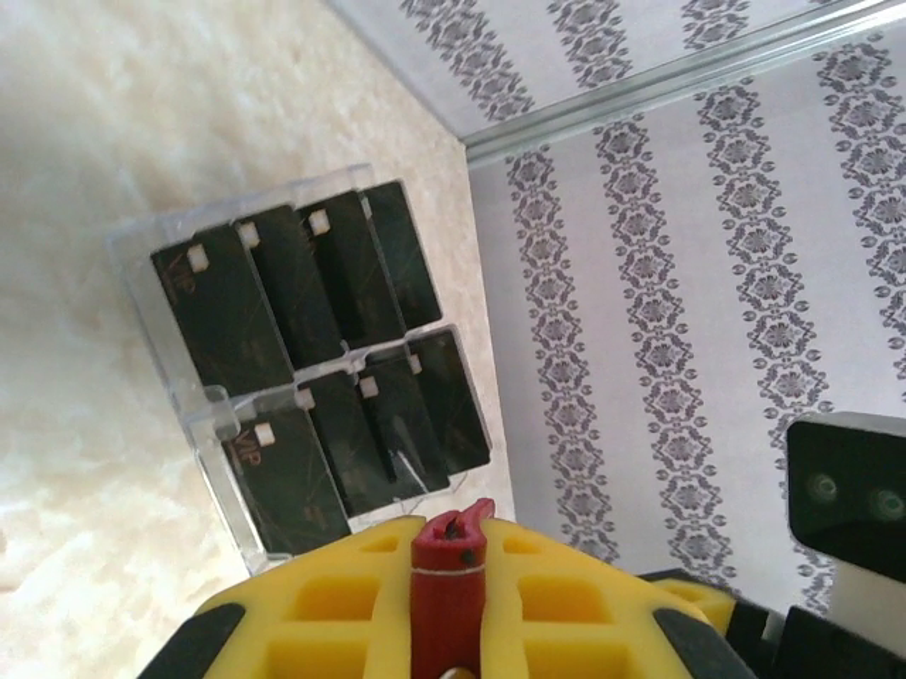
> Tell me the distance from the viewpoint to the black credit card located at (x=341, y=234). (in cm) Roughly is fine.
30
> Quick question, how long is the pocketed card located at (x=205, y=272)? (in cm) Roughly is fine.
8
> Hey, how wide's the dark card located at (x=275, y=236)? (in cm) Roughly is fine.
3
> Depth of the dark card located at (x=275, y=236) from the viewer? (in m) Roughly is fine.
0.28
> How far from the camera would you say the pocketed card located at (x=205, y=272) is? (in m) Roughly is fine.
0.28
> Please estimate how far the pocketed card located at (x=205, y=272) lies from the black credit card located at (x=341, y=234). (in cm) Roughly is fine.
7
